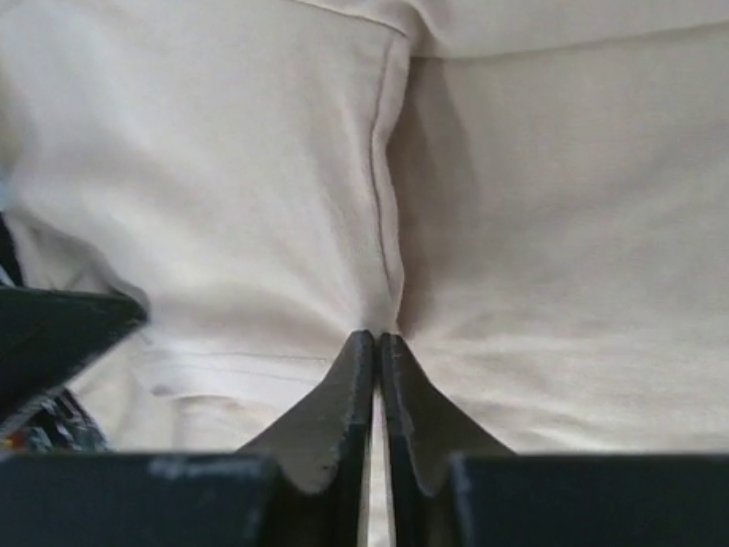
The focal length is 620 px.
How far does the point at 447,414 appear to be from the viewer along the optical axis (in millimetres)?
95

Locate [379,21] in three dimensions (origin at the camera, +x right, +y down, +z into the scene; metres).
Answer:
(0.004, -0.060, 0.147)

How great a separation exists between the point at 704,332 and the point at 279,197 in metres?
0.12

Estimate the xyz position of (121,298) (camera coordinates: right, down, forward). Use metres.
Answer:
(-0.099, 0.010, 0.256)

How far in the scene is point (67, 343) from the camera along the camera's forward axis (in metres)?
0.24

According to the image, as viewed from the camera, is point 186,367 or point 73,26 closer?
point 73,26

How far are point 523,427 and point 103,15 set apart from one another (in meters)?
0.18

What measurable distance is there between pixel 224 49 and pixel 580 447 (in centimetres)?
15.1

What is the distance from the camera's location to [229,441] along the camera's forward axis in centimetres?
27.5

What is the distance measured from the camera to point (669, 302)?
0.14m

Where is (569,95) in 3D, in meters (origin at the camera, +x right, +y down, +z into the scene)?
(0.045, -0.039, 0.133)

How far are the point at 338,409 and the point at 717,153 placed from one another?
0.299ft

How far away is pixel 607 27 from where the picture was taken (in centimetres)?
12.2

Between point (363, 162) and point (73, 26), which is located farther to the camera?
point (73, 26)

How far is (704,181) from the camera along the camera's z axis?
0.411ft

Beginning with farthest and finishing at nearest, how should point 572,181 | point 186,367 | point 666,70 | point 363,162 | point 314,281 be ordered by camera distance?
point 186,367, point 314,281, point 363,162, point 572,181, point 666,70

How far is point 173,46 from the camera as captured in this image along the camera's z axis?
7.42 inches

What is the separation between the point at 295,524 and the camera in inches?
1.67

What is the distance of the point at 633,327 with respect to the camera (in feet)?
0.48

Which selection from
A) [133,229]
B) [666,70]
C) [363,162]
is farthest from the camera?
[133,229]

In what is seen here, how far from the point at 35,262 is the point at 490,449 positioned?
0.29 metres

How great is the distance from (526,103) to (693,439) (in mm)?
91

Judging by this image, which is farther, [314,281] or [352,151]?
[314,281]
